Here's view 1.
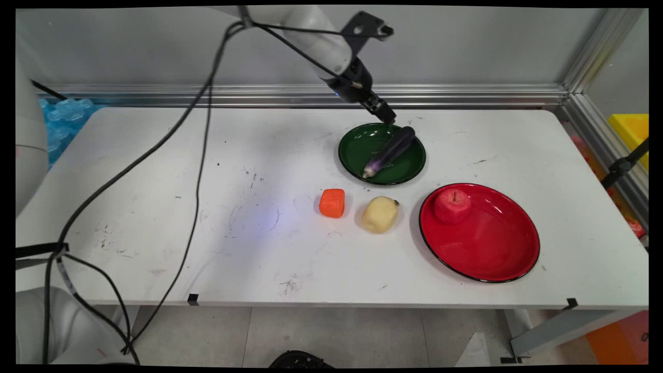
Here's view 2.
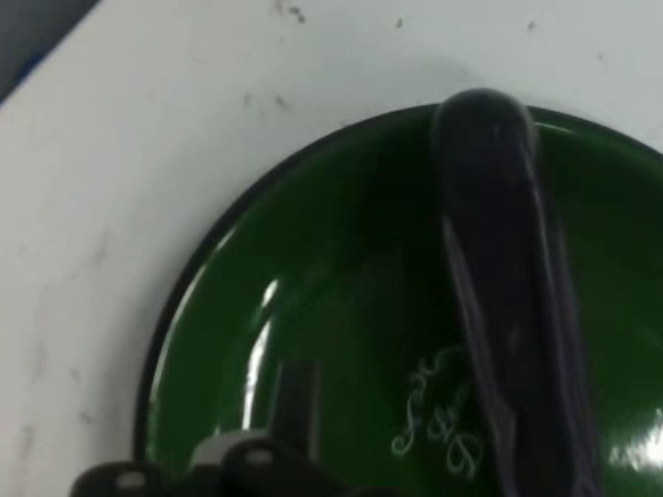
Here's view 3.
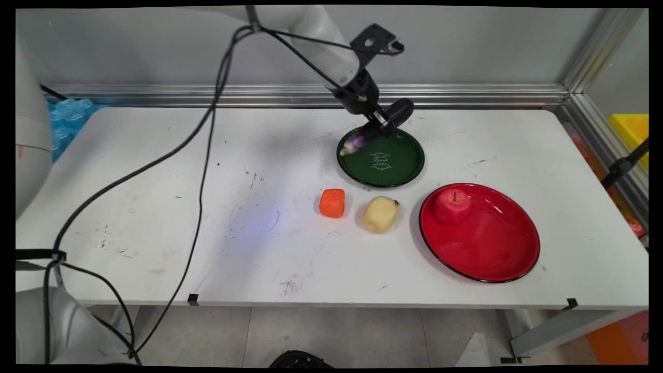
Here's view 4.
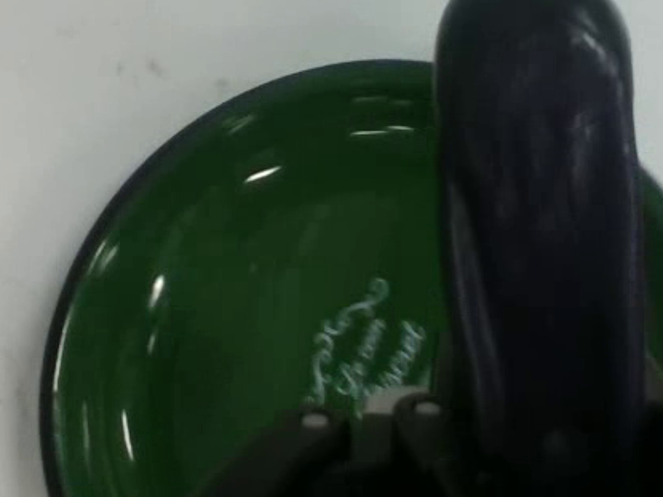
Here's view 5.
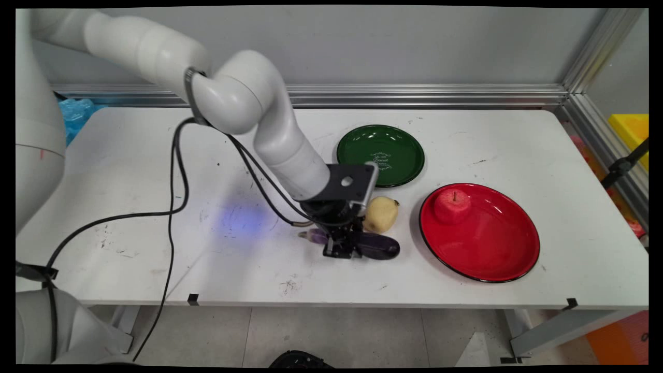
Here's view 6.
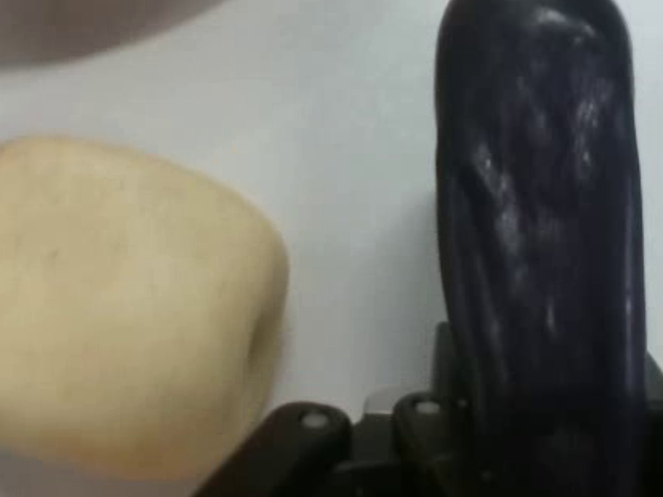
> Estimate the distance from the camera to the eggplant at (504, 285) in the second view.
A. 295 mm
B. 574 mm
A.
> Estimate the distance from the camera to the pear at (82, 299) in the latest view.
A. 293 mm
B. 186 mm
B.
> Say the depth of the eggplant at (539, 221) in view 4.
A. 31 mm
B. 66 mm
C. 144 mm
C.
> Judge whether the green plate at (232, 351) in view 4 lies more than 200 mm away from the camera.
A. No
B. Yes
B.
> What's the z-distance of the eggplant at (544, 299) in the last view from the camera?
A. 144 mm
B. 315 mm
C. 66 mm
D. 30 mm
A.
